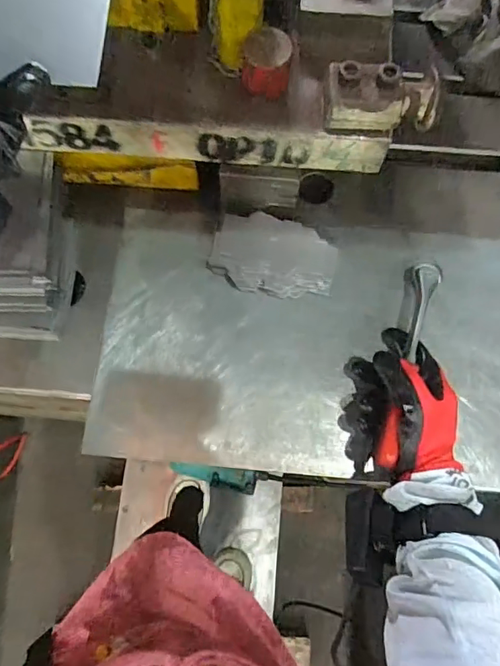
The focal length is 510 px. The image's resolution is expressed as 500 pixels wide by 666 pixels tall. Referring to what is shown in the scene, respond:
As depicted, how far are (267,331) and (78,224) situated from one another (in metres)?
0.228

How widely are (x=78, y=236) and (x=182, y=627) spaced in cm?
41.2

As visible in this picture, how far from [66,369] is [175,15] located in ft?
1.120

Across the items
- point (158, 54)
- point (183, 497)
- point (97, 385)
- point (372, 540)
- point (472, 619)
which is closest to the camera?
point (472, 619)

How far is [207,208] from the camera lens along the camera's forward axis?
0.529 meters

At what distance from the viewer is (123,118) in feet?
1.413

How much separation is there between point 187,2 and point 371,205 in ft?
0.859

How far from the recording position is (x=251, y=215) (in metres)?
0.526

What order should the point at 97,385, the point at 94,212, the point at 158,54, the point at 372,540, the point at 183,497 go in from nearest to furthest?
the point at 372,540 → the point at 158,54 → the point at 97,385 → the point at 94,212 → the point at 183,497

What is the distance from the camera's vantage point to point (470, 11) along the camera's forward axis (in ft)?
1.946

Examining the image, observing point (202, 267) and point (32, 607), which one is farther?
point (32, 607)

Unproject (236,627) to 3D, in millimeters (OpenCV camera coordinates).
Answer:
(-16, 365, 631)

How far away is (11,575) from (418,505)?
120.3cm

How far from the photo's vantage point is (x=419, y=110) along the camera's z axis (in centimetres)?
41.1

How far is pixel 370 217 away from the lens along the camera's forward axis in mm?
543

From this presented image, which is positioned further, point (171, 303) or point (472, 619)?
point (171, 303)

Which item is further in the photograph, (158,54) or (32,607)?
(32,607)

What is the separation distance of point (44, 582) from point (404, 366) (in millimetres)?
1140

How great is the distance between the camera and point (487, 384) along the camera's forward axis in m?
0.499

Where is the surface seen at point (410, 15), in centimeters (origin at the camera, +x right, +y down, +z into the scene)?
(20.5, -40.5, 64.8)

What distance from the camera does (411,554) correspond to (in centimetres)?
36.3

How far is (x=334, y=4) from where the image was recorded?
437 mm

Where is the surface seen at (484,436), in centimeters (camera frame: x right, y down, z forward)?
(22.5, 9.9, 48.6)
